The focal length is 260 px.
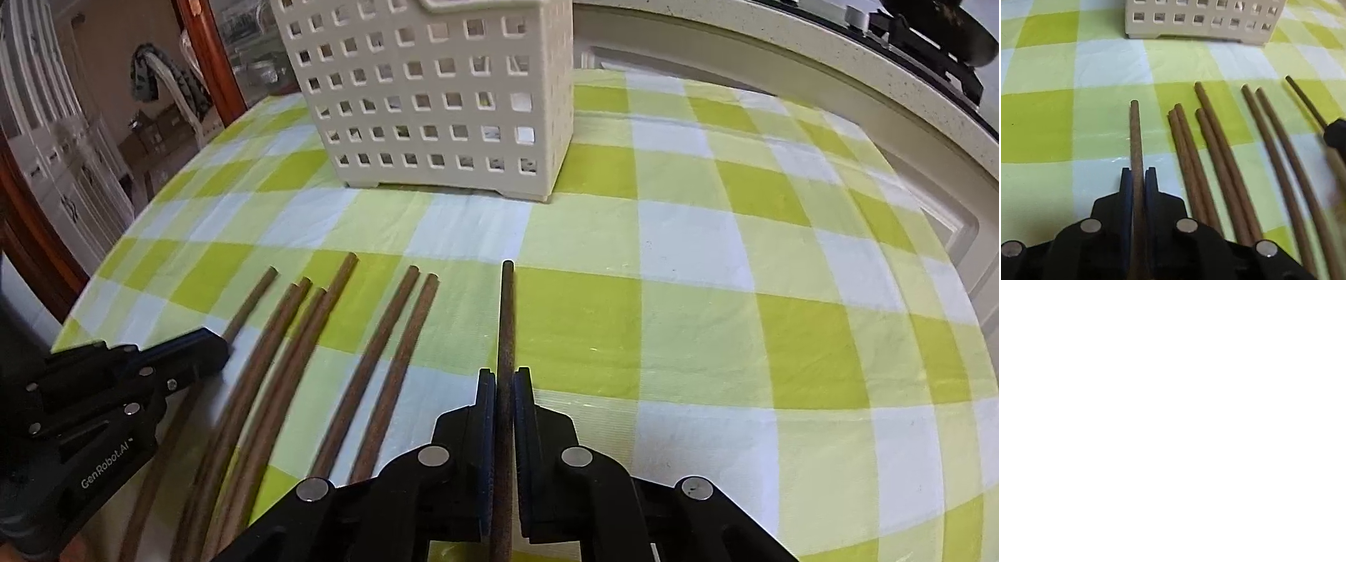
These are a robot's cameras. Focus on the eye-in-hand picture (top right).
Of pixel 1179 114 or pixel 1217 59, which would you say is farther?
pixel 1217 59

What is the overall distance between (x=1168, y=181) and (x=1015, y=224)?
8.5 centimetres

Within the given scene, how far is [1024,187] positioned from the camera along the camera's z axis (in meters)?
0.121

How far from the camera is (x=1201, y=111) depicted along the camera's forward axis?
168 millimetres

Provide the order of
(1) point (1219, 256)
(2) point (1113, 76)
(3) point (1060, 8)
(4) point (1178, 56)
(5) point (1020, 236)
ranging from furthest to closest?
1. (3) point (1060, 8)
2. (4) point (1178, 56)
3. (2) point (1113, 76)
4. (5) point (1020, 236)
5. (1) point (1219, 256)

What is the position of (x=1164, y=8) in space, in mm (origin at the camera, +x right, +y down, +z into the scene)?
(-5, -104, 186)

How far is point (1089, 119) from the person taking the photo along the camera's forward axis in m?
0.154

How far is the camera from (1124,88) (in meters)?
0.173

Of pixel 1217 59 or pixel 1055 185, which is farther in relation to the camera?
pixel 1217 59

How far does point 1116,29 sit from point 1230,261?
0.210m

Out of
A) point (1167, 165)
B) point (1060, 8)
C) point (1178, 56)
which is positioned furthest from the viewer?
point (1060, 8)

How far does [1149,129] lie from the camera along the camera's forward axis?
0.157 metres

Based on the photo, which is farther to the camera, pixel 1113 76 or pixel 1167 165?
pixel 1113 76

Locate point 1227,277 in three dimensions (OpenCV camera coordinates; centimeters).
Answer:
(1.6, 3.7, 6.1)

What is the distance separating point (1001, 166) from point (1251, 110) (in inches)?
6.68

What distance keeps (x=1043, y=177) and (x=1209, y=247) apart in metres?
0.098

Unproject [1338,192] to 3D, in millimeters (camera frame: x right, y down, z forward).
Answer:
(118, 40, 153)

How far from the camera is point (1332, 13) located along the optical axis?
1.196 ft

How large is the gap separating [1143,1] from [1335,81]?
0.209 m

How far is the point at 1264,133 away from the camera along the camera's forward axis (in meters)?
0.169

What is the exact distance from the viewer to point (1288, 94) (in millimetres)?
200

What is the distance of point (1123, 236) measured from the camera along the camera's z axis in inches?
3.08

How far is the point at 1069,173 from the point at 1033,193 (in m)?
0.023
